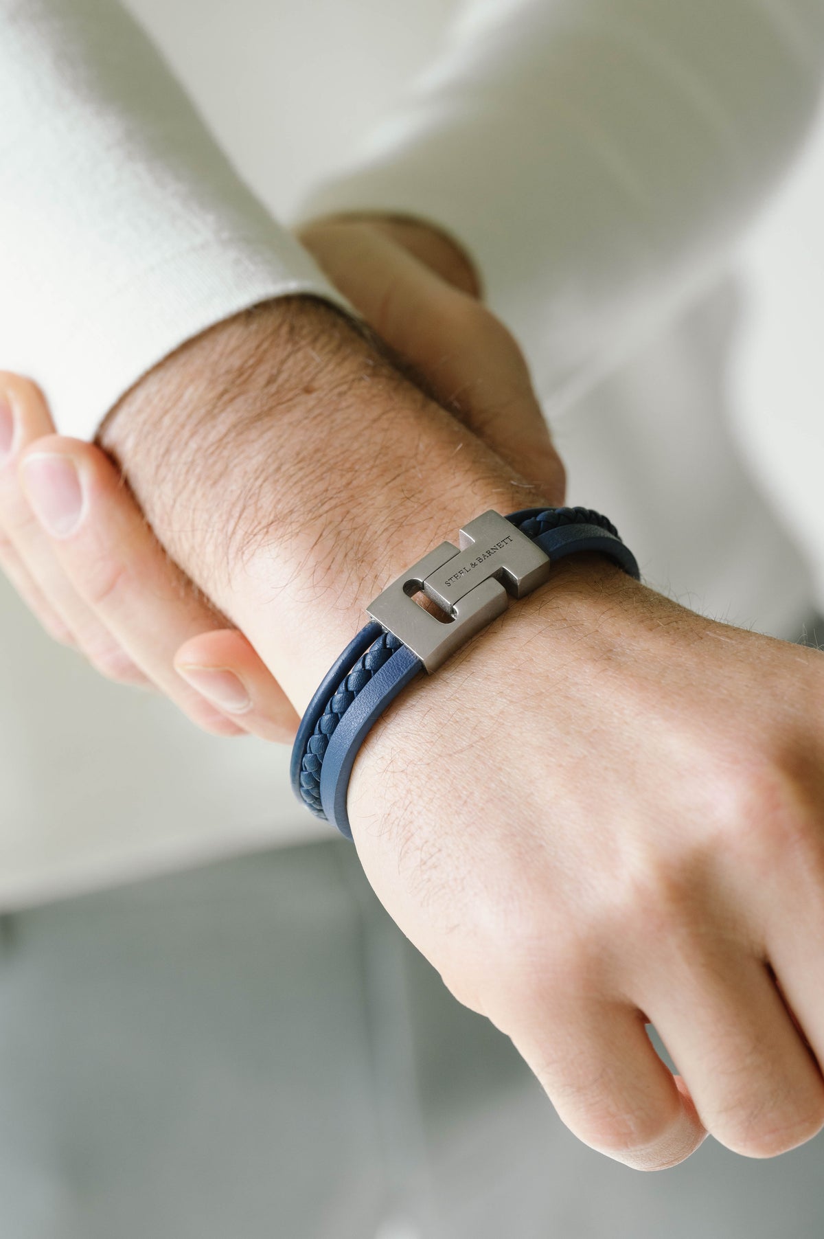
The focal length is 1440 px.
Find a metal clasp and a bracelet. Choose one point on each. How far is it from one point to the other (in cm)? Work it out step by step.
Metal clasp: at (461, 587), depth ≈ 23.4 cm
Bracelet: at (431, 637), depth ≈ 23.1 cm
Gap in the image plane ≈ 0.9 cm
Depth gap = 23.4 - 23.1 = 0.3 cm
Total distance = √(gap in the image plane² + depth gap²) = √(0.9² + 0.3²) = 0.9 cm
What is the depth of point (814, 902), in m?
0.205
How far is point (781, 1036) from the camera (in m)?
0.209
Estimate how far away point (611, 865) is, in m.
0.211
